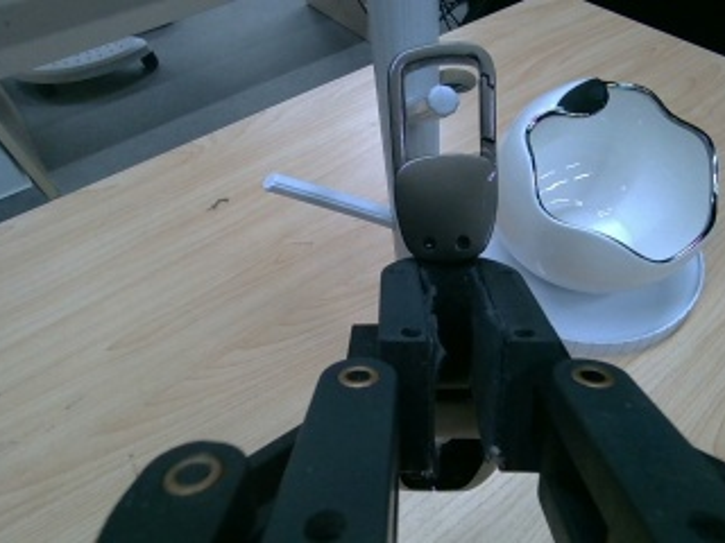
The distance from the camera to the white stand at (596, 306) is 30 cm.
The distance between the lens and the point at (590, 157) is 33 cm.
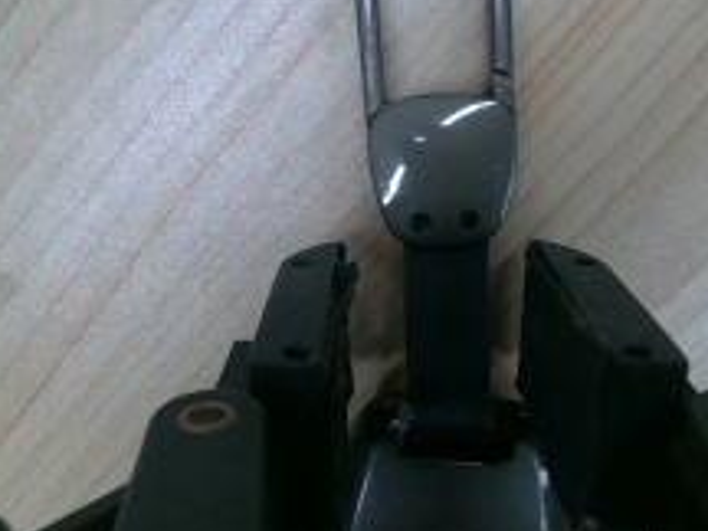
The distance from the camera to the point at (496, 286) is 11 cm.
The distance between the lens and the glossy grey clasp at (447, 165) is 10 cm.
